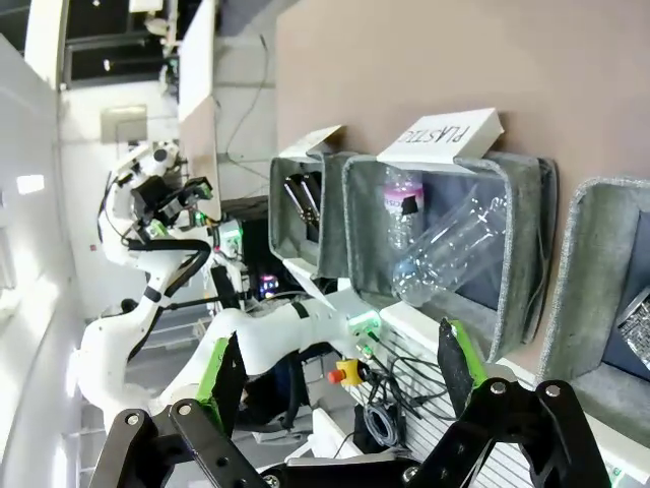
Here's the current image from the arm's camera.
How far is the spot at (342, 105) from where the picture was taken?
Answer: 67.2 cm
What's the distance to the spot at (553, 130) from the camera position?
Answer: 32.9 cm
Which is the more distant of the black-and-silver can @ (638, 325) and the spot at (506, 94)?
Answer: The spot at (506, 94)
Estimate the true distance between the basket @ (600, 255) and the black-and-silver can @ (638, 325).
Answer: 8.2 cm
The spot at (42, 313) or the basket @ (600, 255): which one is farther away from the camera?
Answer: The spot at (42, 313)
Which one is more in the foreground, the spot at (84, 112) or the spot at (457, 18)?
Answer: The spot at (457, 18)
what is distance between the spot at (457, 18) and the spot at (42, 313)
Answer: 446.0 cm
Would the spot at (59, 171) be more than 200 cm from the camera in this shot?
Answer: Yep
